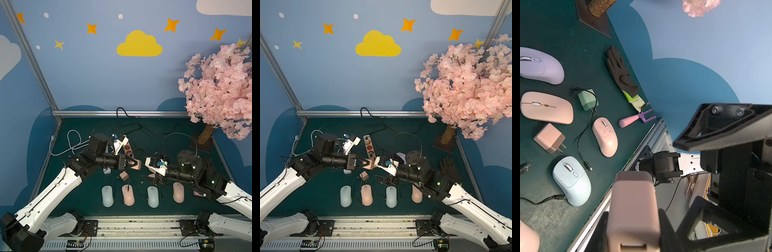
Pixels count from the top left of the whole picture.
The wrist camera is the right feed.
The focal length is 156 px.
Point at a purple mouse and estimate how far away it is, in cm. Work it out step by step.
Position in the image: (537, 66)
Edges: (534, 79), (541, 51)
Span in pixels = sqrt((541 - 534)**2 + (79 - 51)**2) = 29 px
Real span ~ 6.1 cm
Depth = focal length * real span / span in pixels = 156 * 6.1 / 29 = 32.8 cm
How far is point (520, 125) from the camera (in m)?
0.30
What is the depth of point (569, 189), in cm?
31.9
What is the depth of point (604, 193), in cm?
41.9
